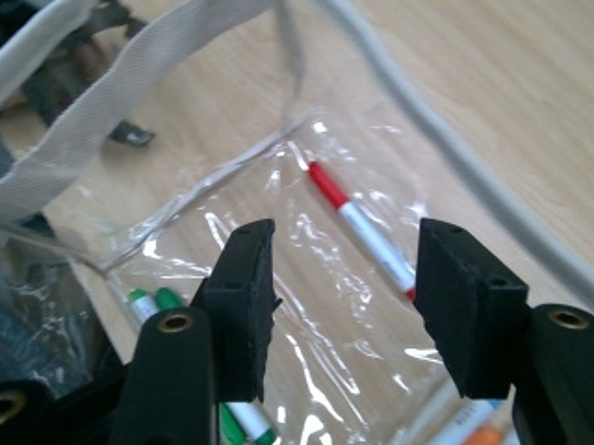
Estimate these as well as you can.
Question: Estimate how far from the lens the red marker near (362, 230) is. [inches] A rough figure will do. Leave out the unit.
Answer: 12

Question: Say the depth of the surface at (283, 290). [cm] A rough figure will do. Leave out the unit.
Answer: 31

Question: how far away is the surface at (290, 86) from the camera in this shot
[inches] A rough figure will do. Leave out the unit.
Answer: 15

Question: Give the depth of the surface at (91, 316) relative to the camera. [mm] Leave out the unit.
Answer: 321

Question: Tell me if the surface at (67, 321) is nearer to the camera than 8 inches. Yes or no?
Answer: no

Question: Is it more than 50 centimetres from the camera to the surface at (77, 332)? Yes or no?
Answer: no

